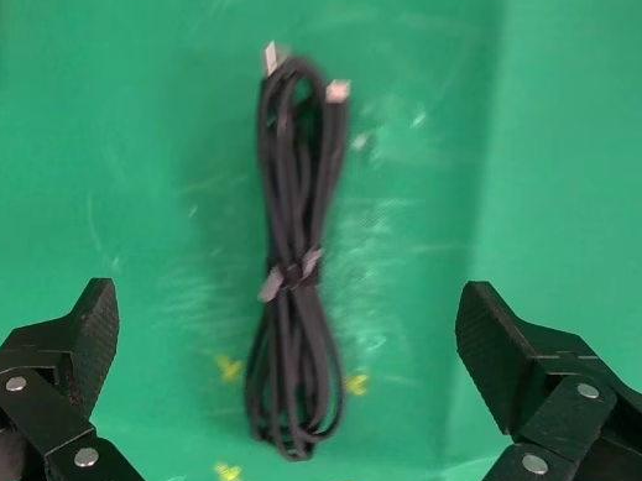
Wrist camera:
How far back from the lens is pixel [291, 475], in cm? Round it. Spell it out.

Thirty-one centimetres

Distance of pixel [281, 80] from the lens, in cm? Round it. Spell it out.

Twenty-six centimetres

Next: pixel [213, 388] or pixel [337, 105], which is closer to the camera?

Pixel [337, 105]

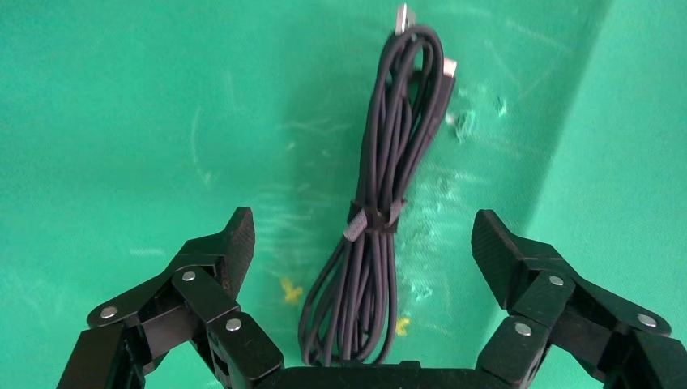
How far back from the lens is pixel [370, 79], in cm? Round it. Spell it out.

Twenty-one centimetres

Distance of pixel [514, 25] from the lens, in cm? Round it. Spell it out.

Twenty centimetres

